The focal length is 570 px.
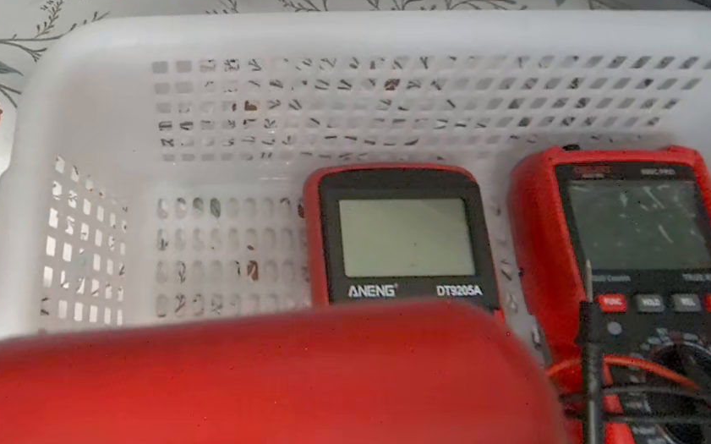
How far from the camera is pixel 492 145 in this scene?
1.085 feet

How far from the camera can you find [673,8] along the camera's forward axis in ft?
1.41

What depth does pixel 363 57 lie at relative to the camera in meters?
0.25

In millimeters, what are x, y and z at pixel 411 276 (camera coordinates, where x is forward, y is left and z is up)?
(291, -23, -21)

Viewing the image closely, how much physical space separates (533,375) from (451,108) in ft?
0.75

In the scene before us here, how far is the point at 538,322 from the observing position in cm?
32.6

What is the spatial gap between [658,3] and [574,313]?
24.6 centimetres

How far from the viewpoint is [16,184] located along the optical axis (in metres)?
0.19

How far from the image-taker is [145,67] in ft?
0.73

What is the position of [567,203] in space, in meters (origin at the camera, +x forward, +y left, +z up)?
(0.304, -0.095, 0.012)

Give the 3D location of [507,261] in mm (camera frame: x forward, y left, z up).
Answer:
(342, -76, -16)

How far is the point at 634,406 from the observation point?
28.2 cm

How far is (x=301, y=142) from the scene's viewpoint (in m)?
0.30

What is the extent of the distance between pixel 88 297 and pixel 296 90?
12.8 cm

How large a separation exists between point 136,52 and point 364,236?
0.14 metres

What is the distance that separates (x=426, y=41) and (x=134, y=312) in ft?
0.62

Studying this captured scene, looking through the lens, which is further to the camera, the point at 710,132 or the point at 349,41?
the point at 710,132

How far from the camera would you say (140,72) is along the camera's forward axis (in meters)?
0.22

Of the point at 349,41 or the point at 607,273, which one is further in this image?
the point at 607,273

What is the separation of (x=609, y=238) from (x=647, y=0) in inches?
8.23
